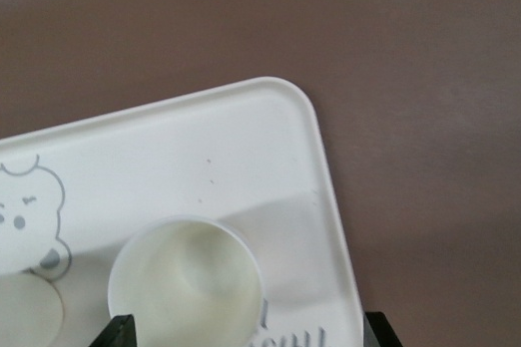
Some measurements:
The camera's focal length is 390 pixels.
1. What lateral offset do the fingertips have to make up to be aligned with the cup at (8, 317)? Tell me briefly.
Roughly 137 mm to the left for the cup at (8, 317).
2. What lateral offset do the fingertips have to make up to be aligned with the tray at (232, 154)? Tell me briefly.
Roughly 19 mm to the left for the tray.
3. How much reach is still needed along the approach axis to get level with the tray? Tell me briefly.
Roughly 117 mm.
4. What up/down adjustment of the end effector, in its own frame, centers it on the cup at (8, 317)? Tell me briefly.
Go 22 mm down.
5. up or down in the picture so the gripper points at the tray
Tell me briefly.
It's up.
